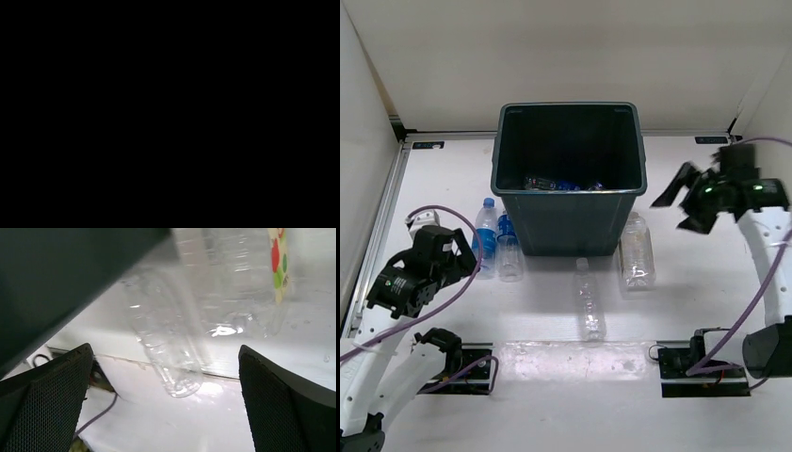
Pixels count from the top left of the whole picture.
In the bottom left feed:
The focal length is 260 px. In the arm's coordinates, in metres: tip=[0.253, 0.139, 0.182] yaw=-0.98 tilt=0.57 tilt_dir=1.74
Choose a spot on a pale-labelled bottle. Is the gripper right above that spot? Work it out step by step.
Pale-labelled bottle: at (229, 244)
Spot straight below the gripper: (234, 272)
Gap right in the picture ≈ -0.008 m
Gap up in the picture ≈ 0.024 m
Picture right, in the arm's axes = (cos(yaw), sin(yaw)) = (cos(-0.98), sin(-0.98)) = (0.557, -0.830)
Picture up, in the arm's axes = (-sin(yaw), cos(yaw)) = (0.830, 0.557)
Move = gap right · picture right + gap up · picture up = -0.008 · (0.557, -0.830) + 0.024 · (0.830, 0.557) = (0.015, 0.020) m
New position = tip + move = (0.253, 0.139) + (0.015, 0.020) = (0.268, 0.159) m
Distance to move = √(0.015² + 0.020²) = 0.025 m
Lined up (within 0.02 m)? 0.025 ≥ 0.02, so no
